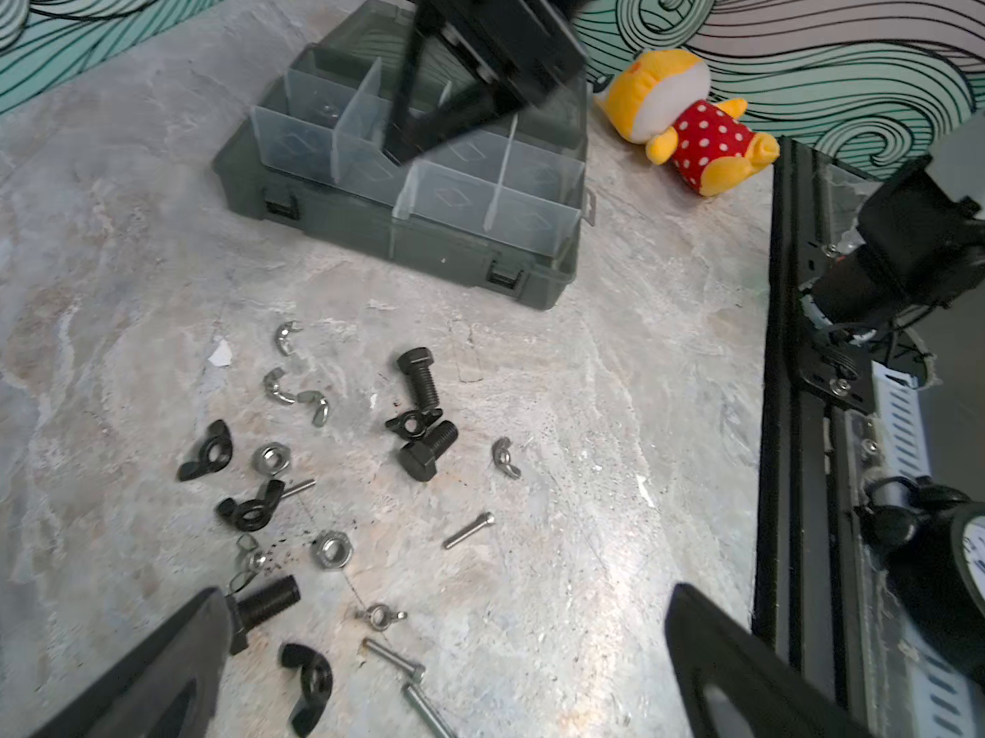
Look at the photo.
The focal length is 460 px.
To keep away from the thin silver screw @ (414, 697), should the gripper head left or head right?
Right

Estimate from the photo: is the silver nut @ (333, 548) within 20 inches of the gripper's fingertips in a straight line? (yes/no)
Yes

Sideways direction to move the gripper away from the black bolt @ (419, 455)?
Right

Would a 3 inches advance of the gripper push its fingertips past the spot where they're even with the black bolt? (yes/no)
No

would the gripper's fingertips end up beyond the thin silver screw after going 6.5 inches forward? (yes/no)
Yes

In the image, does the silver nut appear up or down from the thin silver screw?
Up

